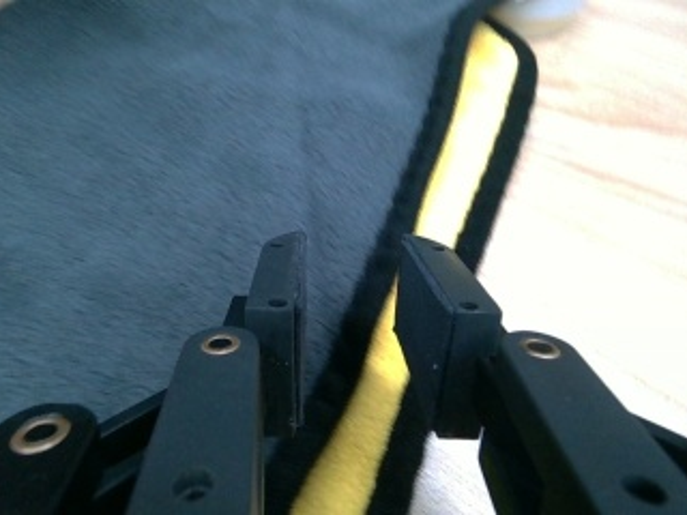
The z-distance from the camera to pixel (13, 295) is 12.3 centimetres.
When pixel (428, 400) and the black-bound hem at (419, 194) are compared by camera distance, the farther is the black-bound hem at (419, 194).
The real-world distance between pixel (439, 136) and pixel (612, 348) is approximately 8.8 centimetres.
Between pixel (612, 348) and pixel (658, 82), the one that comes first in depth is pixel (612, 348).
